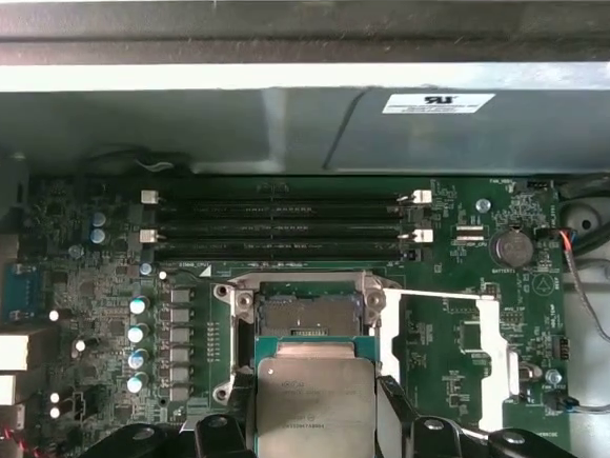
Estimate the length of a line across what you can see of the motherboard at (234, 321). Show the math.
Physical size ~ 30.1 cm
Opposite edges: (2, 320), (563, 323)
Apparent size = sqrt((563 - 2)**2 + (323 - 320)**2) = 561 px
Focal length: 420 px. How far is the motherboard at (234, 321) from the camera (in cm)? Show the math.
Depth = focal length * physical size / apparent size = 420 * 30.1 / 561 = 22.5 cm
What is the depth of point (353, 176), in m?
0.232
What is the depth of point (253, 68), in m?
0.085
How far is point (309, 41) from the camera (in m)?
0.085
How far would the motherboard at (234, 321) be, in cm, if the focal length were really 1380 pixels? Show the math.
Depth = focal length * physical size / apparent size = 1380 * 30.1 / 561 = 74.0 cm
